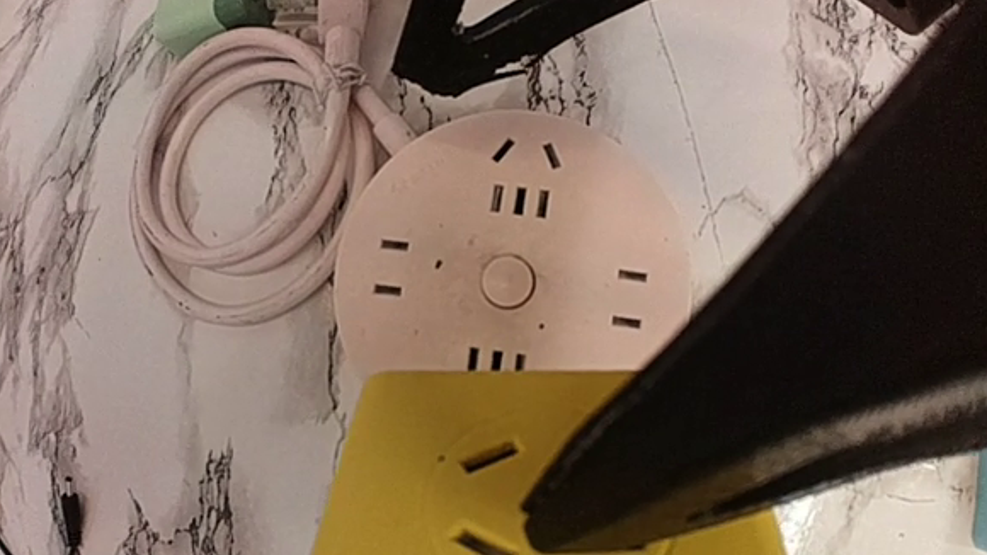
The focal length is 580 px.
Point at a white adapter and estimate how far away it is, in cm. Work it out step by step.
Pixel: (511, 244)
Endpoints: (339, 245), (683, 237)
Span in the image = √((683 - 339)² + (245 - 237)²) = 344 px
Actual span ≈ 9.7 cm
Depth = focal length × actual span / span in the image = 580 × 9.7 / 344 = 16.4 cm
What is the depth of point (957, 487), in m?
0.178
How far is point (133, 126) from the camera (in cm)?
18.8
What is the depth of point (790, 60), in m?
0.181
